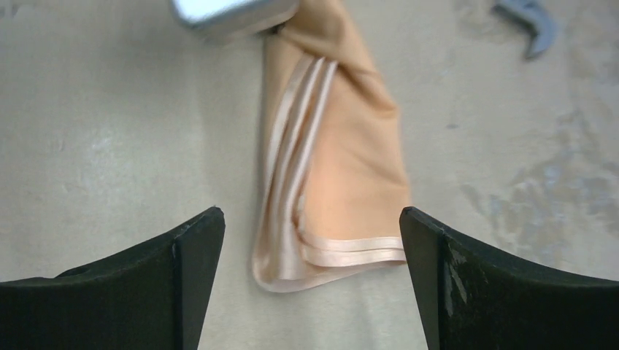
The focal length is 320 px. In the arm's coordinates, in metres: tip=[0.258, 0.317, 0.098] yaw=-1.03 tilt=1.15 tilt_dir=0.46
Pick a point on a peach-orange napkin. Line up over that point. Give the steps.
Peach-orange napkin: pixel (336, 182)
Spot straight below the gripper: (297, 224)
Gap right in the image ≈ 0.033 m
Gap up in the image ≈ 0.036 m
Image right, in the arm's axes = (cos(yaw), sin(yaw)) = (cos(-1.03), sin(-1.03)) = (0.515, -0.857)
Image up, in the arm's axes = (-sin(yaw), cos(yaw)) = (0.857, 0.515)
Move = gap right * image right + gap up * image up = 0.033 * (0.515, -0.857) + 0.036 * (0.857, 0.515) = (0.048, -0.010) m
Goal = tip + move = (0.258, 0.317) + (0.048, -0.010) = (0.306, 0.307) m
Length of the move = sqrt(0.048^2 + (-0.010)^2) = 0.049 m
Already lined up (within 0.02 m)? 0.049 >= 0.02, so no
